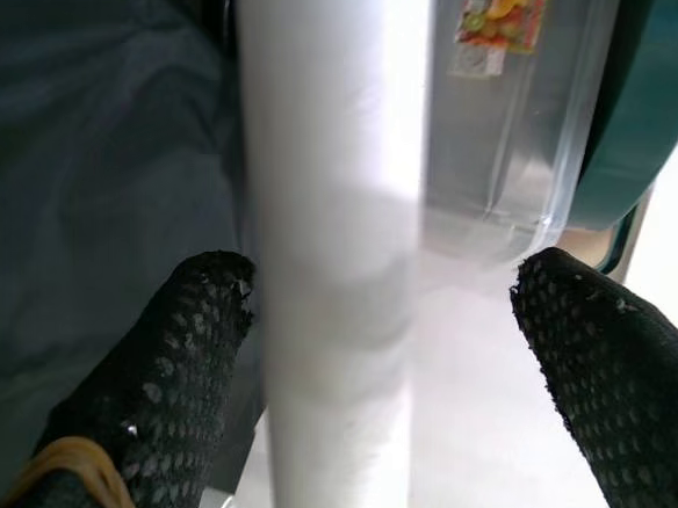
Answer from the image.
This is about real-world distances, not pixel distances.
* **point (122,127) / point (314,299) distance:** 14.3 cm.
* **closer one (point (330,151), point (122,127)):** Point (330,151).
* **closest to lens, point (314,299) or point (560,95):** Point (314,299).
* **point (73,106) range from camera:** 16.2 cm.
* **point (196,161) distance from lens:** 24.9 cm.
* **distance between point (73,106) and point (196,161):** 8.9 cm.
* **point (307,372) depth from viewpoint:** 9.0 cm.
